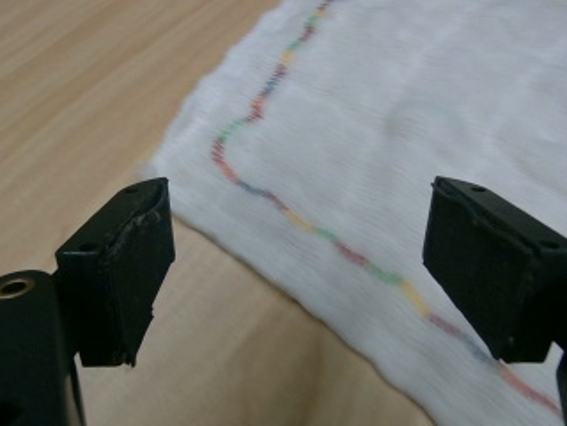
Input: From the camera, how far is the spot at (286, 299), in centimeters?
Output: 14.3 cm
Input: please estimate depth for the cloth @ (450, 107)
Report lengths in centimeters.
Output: 17.6 cm
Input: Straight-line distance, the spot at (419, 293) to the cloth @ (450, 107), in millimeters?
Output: 89 mm
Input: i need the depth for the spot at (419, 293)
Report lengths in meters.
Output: 0.142 m
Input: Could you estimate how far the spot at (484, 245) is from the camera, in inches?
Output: 3.3 in
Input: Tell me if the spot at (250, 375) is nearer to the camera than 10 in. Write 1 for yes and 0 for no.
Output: 1
